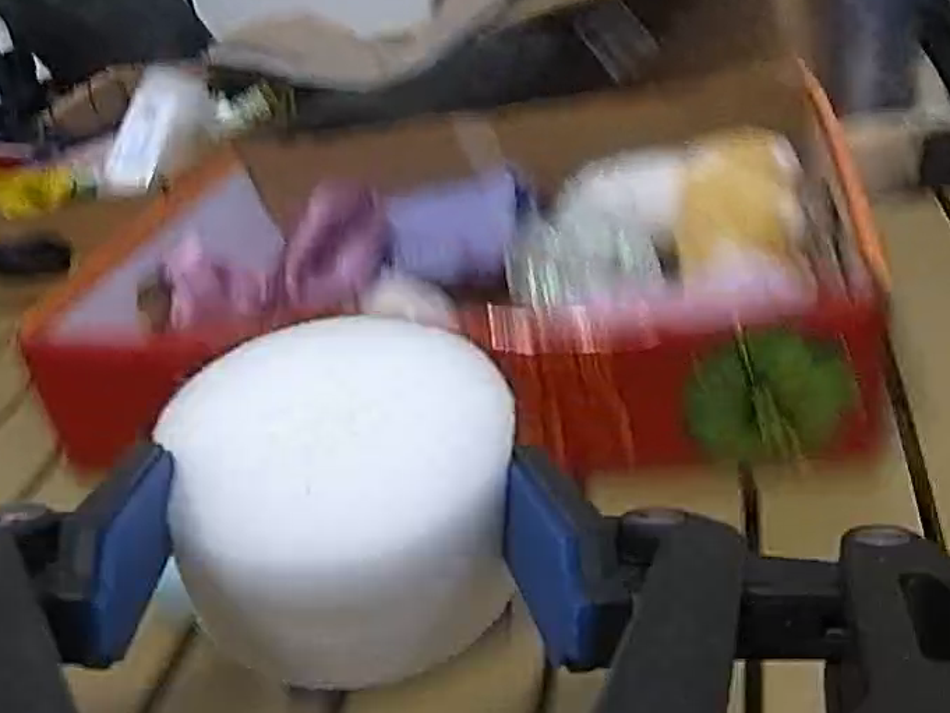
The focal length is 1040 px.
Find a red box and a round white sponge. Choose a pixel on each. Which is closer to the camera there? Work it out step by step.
Red box: at (603, 391), depth ≈ 32.1 cm
Round white sponge: at (339, 454), depth ≈ 13.0 cm
Comparison: 13.0 < 32.1
Closer: round white sponge
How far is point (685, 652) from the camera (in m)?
0.073
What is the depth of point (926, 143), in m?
0.508
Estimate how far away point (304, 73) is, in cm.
71.1
